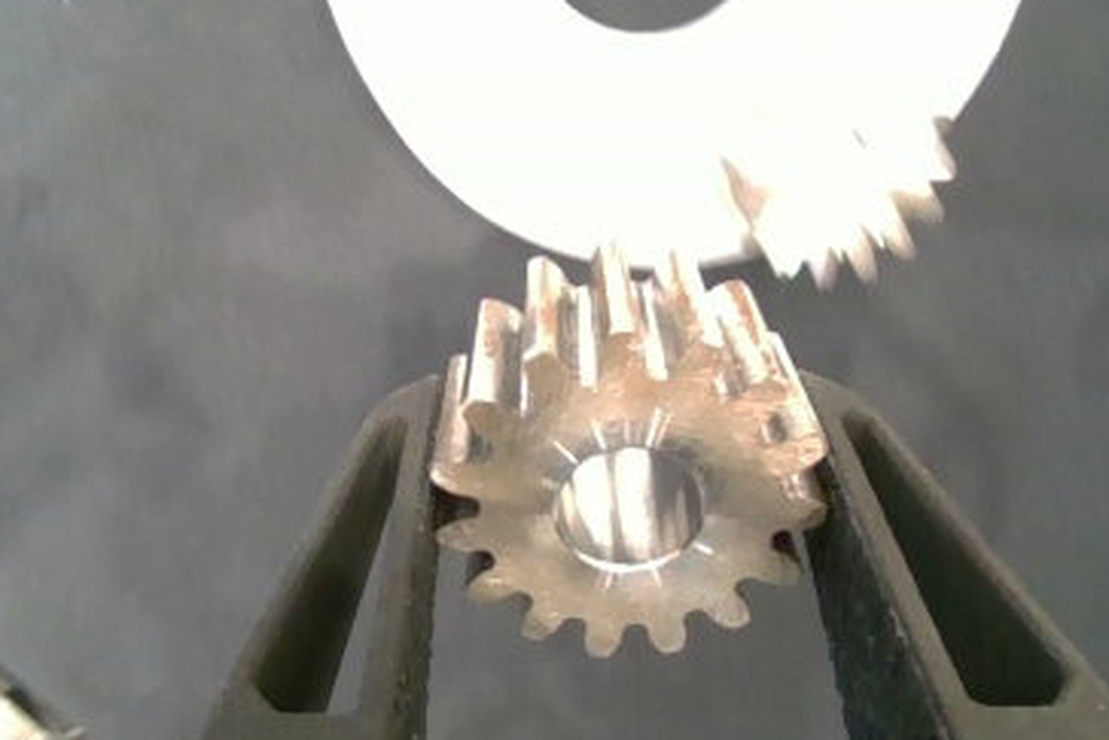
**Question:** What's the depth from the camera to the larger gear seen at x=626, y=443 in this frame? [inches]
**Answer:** 4.0

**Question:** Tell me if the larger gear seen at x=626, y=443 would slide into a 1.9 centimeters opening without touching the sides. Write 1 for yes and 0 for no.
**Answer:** 0

